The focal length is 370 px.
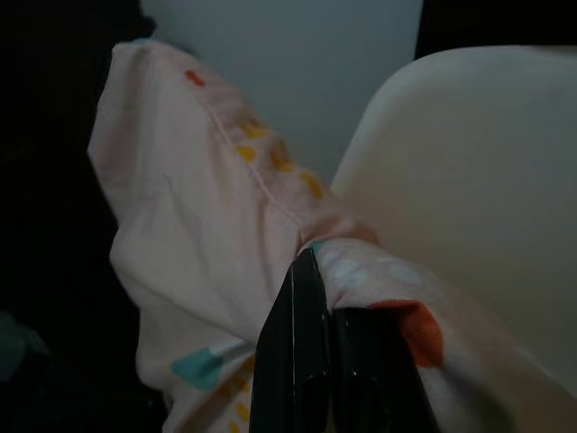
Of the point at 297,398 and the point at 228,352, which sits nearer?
the point at 297,398

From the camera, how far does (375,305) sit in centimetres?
6.6

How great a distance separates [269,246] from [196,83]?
0.11 metres

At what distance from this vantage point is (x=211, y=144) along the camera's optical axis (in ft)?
0.51

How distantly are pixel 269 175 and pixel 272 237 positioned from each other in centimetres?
2.6

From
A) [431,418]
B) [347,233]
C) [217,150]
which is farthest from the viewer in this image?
[217,150]

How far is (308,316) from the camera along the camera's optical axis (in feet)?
0.23

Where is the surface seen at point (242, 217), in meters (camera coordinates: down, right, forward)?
(0.002, -0.016, 0.127)

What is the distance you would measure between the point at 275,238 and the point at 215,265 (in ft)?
0.10

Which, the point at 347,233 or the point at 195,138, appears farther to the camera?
the point at 195,138

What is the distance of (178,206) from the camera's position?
0.549 ft

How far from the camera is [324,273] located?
80 millimetres

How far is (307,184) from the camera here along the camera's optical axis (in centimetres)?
13.2

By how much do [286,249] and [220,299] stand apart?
0.111 ft

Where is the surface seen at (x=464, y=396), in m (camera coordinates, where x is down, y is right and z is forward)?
(0.031, 0.030, 0.061)

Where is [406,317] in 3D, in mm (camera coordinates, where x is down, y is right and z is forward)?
(19, 21, 66)

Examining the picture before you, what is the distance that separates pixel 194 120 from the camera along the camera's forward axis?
169 millimetres

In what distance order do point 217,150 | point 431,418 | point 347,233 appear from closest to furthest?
1. point 431,418
2. point 347,233
3. point 217,150

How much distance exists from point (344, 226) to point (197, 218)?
0.06m

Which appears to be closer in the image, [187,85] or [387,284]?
[387,284]

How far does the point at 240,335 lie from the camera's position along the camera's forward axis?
0.12m

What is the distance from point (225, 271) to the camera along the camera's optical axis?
5.01 inches
